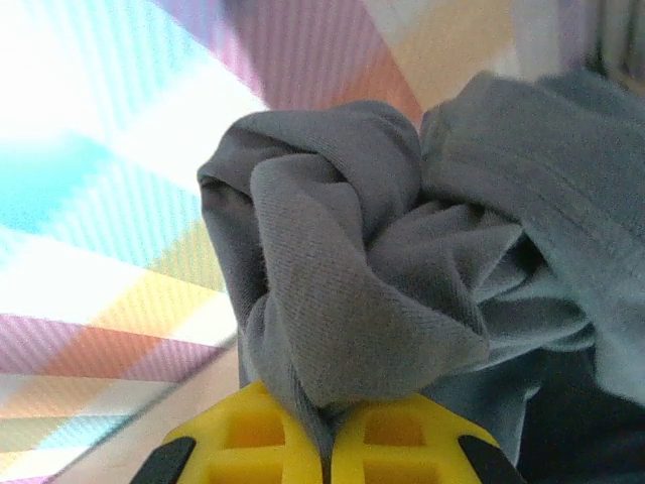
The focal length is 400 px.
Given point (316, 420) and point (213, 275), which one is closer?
point (316, 420)

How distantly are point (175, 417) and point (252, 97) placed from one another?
41.5 centimetres

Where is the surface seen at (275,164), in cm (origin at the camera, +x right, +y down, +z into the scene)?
(-0.9, -1.6, 8.0)

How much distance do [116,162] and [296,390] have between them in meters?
0.247

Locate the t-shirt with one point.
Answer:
[403, 282]

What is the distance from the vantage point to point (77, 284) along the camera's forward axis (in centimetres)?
32.6

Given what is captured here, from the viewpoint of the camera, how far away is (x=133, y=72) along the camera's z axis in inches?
8.85

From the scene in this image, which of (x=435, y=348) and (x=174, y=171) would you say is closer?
(x=435, y=348)

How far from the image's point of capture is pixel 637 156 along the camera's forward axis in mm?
91

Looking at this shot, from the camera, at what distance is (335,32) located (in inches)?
10.29

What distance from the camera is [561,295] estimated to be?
9.9 cm

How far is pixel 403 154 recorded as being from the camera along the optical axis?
0.102 metres

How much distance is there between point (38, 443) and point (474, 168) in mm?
623

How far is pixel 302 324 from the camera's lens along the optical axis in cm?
6.5

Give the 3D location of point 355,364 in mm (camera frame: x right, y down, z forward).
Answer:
(6, 19, 64)

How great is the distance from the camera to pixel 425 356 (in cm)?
6.6

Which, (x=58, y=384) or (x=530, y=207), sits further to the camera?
(x=58, y=384)
